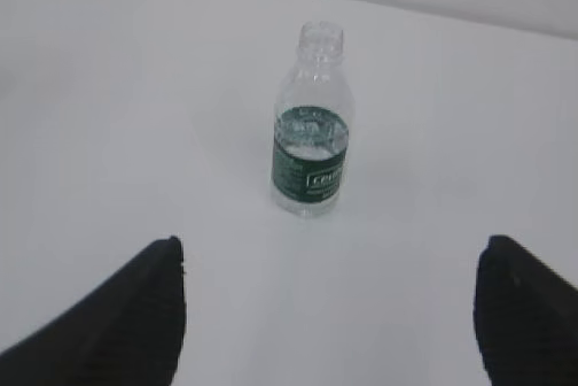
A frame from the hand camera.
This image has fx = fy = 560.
**Question:** fingertips—the bottle @ (313,107) distance?
**Answer:** 27.7 centimeters.

